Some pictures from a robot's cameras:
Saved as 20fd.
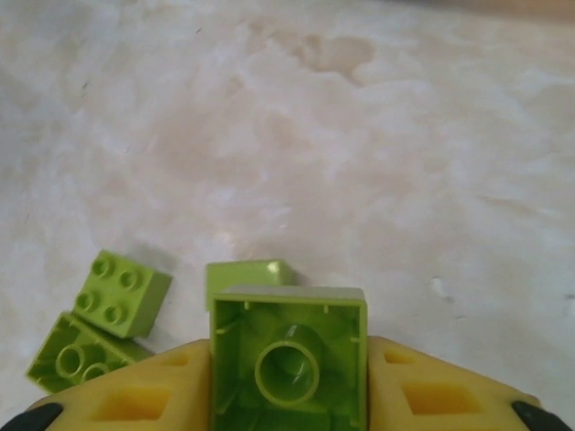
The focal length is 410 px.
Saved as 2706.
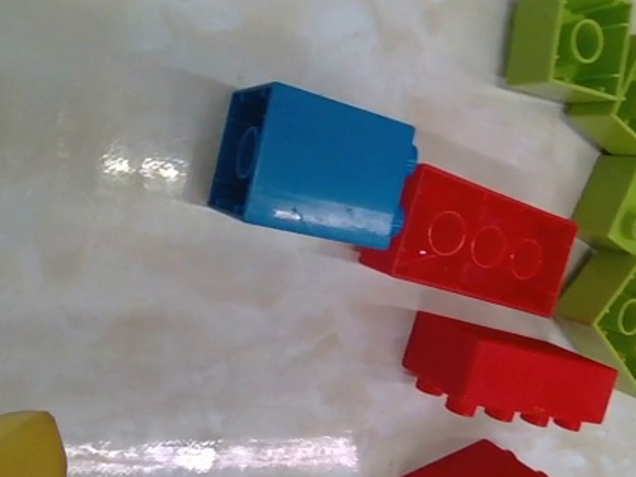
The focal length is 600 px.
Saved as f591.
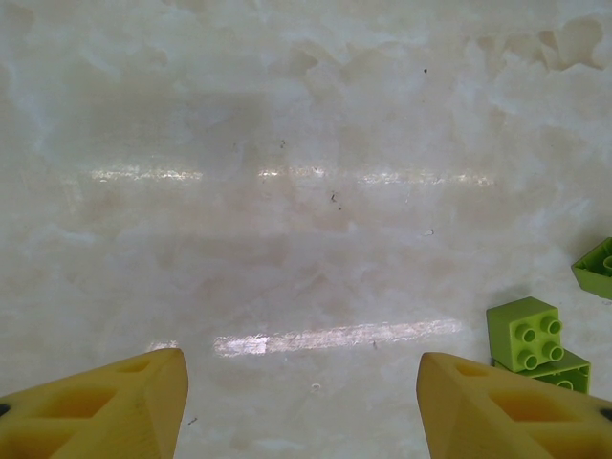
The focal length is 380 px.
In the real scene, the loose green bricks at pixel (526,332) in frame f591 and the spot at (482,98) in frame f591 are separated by 131 millimeters, point to point.
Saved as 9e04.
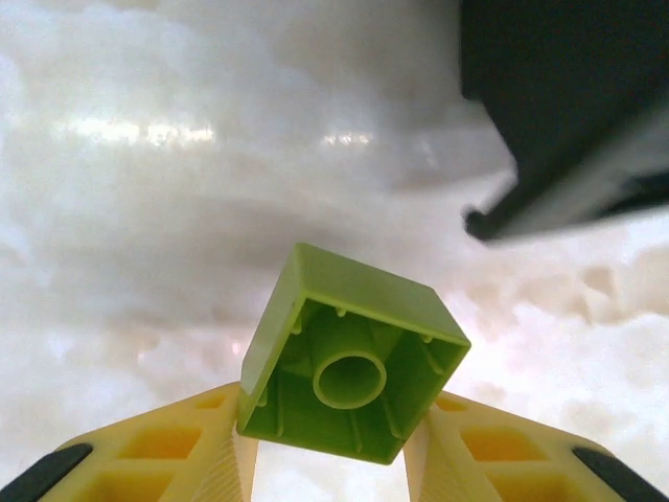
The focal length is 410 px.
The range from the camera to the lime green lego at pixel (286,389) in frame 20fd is 86 millimeters.
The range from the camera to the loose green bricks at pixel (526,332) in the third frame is 208 millimeters.
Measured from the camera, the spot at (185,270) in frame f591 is 185 millimeters away.
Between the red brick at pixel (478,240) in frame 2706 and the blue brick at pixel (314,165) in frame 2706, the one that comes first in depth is the blue brick.
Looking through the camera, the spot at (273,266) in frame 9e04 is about 106 millimeters away.
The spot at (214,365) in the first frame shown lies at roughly 85 millimeters from the camera.
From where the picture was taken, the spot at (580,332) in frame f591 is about 238 millimeters away.
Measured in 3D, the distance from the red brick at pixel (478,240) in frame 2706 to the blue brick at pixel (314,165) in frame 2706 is 61 millimeters.
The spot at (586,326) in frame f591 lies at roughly 238 millimeters from the camera.
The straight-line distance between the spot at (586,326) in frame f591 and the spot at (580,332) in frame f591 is 5 millimeters.
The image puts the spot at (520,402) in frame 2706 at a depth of 176 millimeters.
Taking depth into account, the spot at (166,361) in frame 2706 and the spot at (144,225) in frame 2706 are 37 millimeters apart.
